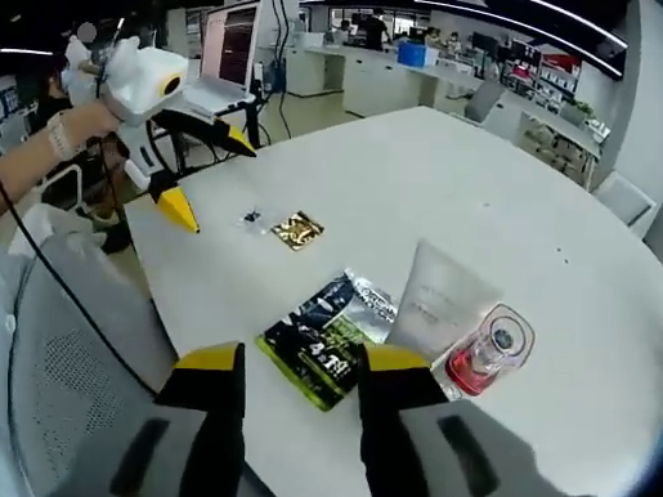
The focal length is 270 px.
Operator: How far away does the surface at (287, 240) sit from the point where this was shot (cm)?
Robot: Approximately 40.5 centimetres.
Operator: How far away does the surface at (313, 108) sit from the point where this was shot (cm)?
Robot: Approximately 309.3 centimetres.
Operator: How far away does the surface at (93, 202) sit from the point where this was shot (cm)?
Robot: Approximately 114.0 centimetres.
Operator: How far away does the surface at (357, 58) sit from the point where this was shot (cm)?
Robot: Approximately 248.2 centimetres.
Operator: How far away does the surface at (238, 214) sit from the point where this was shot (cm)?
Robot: Approximately 44.1 centimetres.
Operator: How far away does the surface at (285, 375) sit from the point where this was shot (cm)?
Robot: Approximately 26.3 centimetres.
